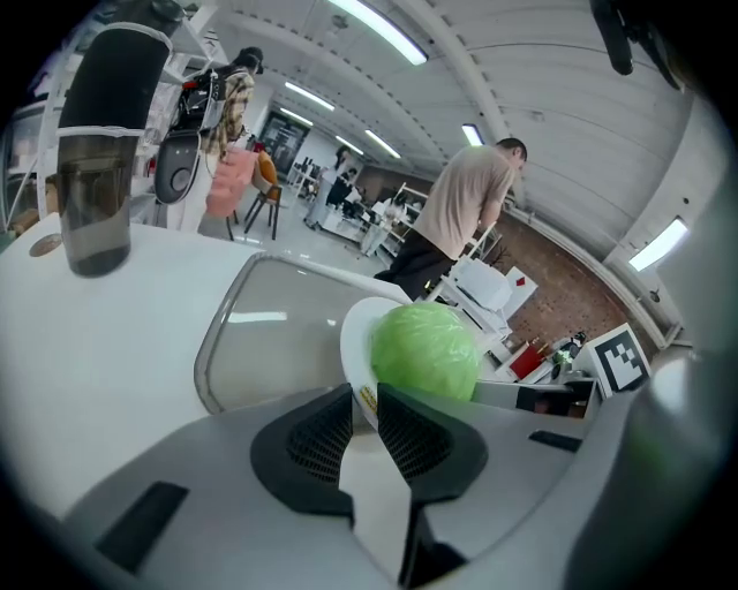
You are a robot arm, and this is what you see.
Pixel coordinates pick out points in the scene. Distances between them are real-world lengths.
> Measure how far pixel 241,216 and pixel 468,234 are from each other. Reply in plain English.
Approximately 248.0 centimetres.
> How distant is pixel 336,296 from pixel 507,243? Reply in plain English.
They're about 410.4 centimetres apart.
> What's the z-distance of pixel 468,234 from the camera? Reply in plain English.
The depth is 95.2 centimetres.
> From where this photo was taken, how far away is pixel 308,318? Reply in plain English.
20.8 centimetres, roughly.
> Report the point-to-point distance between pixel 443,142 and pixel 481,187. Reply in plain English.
Around 331.1 centimetres, point to point.
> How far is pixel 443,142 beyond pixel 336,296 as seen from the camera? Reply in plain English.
Roughly 244.1 centimetres farther from the camera.
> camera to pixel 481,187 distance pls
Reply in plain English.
That's 79.7 centimetres.
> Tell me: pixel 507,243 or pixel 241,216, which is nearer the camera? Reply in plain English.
Pixel 241,216 is closer to the camera.
